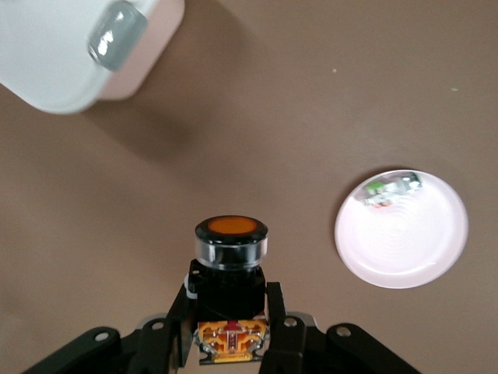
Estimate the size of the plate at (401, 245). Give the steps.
Real span: about 18.8 cm
Edge pixels: (335, 229), (468, 229)
Span in the image = 468 - 335 = 133 px
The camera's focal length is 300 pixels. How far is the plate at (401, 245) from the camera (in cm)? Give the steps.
Depth = focal length * real span / span in the image = 300 * 18.8 / 133 = 42.4 cm
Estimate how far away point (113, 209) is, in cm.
50.3
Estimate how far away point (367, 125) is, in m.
0.437
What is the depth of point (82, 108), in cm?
33.5
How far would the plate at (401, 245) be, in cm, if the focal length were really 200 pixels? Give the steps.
Depth = focal length * real span / span in the image = 200 * 18.8 / 133 = 28.3 cm
